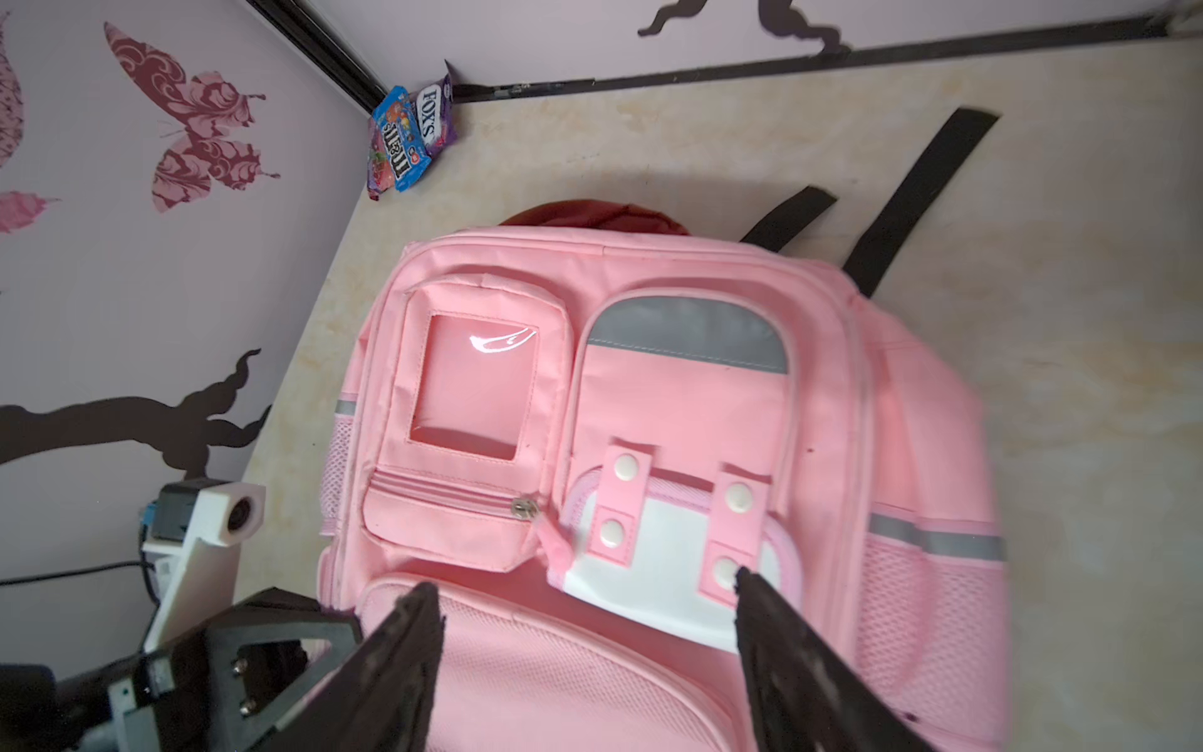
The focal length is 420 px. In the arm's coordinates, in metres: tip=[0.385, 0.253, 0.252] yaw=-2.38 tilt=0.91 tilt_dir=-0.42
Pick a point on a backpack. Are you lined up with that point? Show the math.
Backpack: at (650, 403)
Going straight down, the gripper lands at: (705, 569)
Offset right in the picture ≈ -0.022 m
Offset up in the picture ≈ 0.077 m
Picture right, in the arm's axes = (cos(yaw), sin(yaw)) = (cos(-2.38), sin(-2.38)) = (-0.724, -0.690)
Picture up, in the arm's axes = (-sin(yaw), cos(yaw)) = (0.690, -0.724)
Move = offset right × picture right + offset up × picture up = -0.022 × (-0.724, -0.690) + 0.077 × (0.690, -0.724) = (0.069, -0.041) m
New position = tip + move = (0.385, 0.253) + (0.069, -0.041) = (0.454, 0.212) m
Distance to move = √(0.069² + (-0.041)²) = 0.080 m
Lined up (within 0.02 m)? 0.080 ≥ 0.02, so no
